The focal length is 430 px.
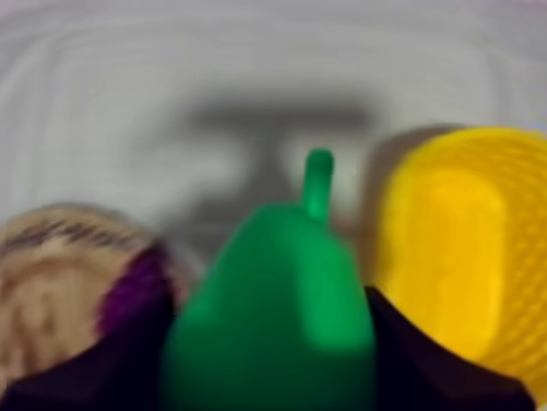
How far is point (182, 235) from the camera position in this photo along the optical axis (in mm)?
365

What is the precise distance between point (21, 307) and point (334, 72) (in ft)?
1.239

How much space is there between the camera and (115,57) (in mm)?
374

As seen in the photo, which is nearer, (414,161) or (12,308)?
(414,161)

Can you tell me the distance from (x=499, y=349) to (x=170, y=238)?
1.045ft

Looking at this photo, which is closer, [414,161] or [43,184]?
[414,161]

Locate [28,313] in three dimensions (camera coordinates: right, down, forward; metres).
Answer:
(-0.240, 0.105, 0.357)

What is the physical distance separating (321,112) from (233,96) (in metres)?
0.080

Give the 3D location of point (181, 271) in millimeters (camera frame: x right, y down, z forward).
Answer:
(-78, 56, 355)

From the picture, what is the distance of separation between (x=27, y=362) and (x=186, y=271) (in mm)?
201

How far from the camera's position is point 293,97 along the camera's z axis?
1.220 feet

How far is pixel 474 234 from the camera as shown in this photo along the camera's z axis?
363 millimetres

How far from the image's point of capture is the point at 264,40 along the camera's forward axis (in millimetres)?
375

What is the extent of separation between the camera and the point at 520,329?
0.327 metres

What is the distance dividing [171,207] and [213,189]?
1.57 inches

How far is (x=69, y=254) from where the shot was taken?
14.05 inches

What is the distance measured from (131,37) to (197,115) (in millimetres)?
109

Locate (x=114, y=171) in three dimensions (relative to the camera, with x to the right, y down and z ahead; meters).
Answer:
(-0.145, -0.031, 0.368)

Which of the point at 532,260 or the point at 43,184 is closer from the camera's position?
the point at 532,260

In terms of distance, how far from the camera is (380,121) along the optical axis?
14.59 inches

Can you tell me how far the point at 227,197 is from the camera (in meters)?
0.367
